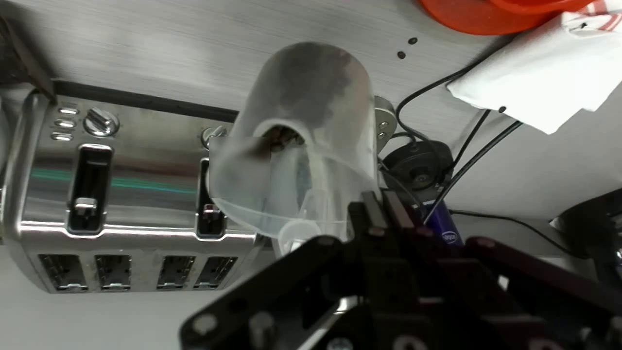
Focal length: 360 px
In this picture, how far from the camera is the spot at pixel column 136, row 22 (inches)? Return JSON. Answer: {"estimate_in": 13.4}
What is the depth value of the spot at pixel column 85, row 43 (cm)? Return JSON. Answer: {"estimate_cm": 35.5}
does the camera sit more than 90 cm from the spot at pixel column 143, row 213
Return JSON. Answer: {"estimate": false}
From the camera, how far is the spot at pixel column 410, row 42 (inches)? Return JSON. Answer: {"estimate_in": 16.0}
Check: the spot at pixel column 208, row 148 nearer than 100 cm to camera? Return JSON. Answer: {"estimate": true}
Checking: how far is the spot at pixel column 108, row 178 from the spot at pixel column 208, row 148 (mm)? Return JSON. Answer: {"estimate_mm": 107}
